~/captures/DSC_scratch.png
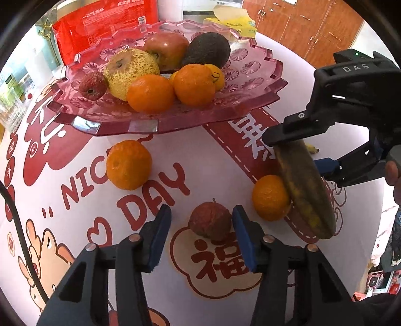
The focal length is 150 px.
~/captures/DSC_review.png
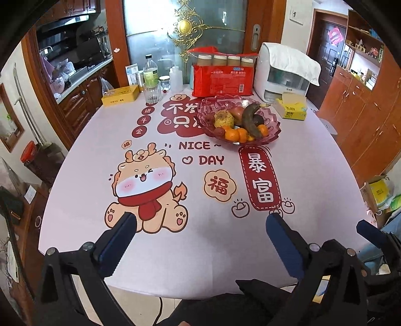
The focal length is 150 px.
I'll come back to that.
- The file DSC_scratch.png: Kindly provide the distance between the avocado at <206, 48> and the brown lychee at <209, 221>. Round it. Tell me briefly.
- I'd say 7 inches.
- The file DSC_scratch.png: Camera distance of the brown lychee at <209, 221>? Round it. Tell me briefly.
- 4 inches, roughly.
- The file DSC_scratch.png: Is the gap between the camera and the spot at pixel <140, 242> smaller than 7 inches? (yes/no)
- Yes.
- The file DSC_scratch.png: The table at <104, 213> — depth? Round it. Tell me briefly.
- Maybe 5 inches.
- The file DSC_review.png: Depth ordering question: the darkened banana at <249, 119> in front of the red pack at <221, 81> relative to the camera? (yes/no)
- Yes.
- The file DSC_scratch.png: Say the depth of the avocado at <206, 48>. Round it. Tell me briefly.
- That's 6 inches.
